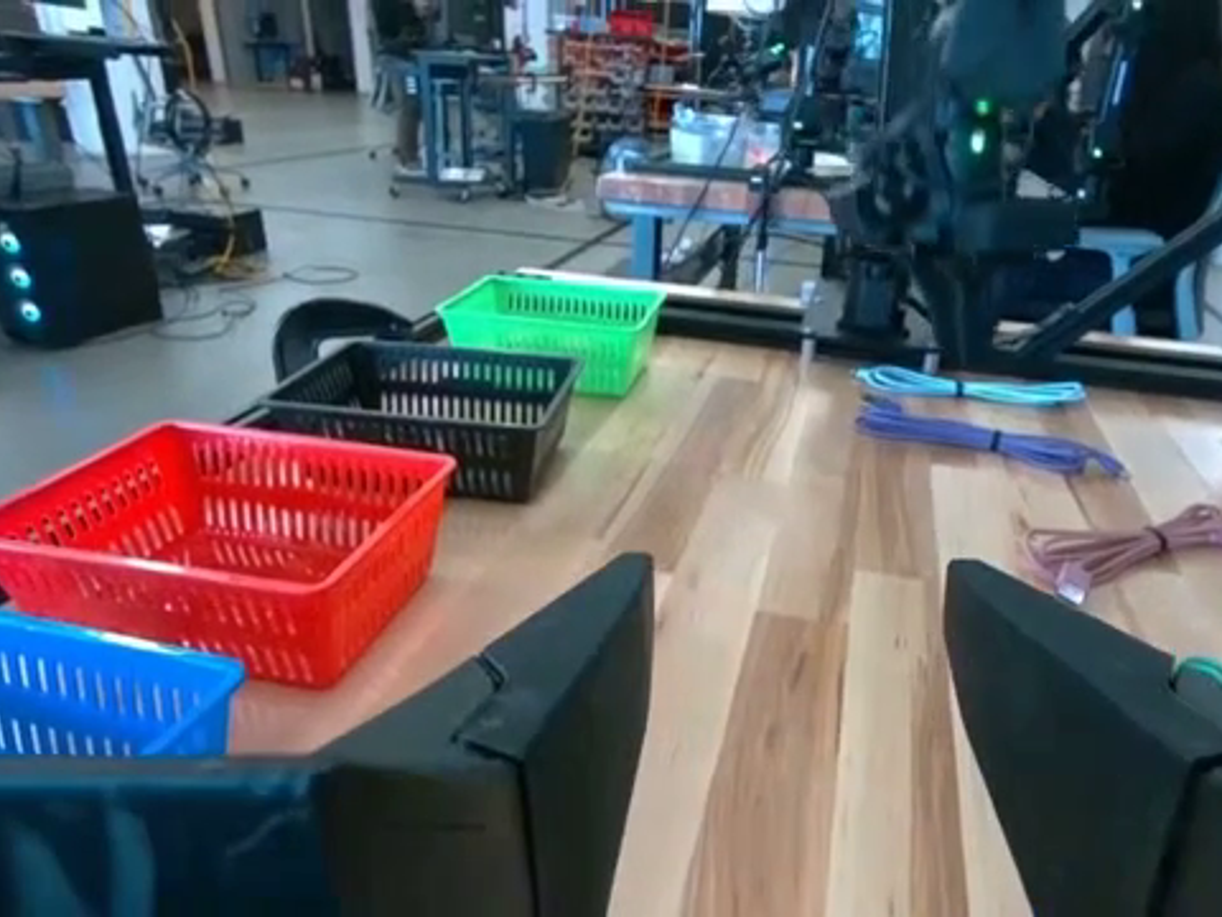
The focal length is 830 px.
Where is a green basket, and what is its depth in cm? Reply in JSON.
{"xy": [579, 329], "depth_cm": 58.9}
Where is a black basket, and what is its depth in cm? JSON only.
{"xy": [441, 385], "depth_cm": 53.4}
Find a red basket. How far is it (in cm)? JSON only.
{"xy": [232, 543], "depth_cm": 40.1}
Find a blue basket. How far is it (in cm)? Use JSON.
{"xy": [34, 686], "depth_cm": 26.3}
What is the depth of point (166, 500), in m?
0.389
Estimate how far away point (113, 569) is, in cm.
29.4
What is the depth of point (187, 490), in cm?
39.7
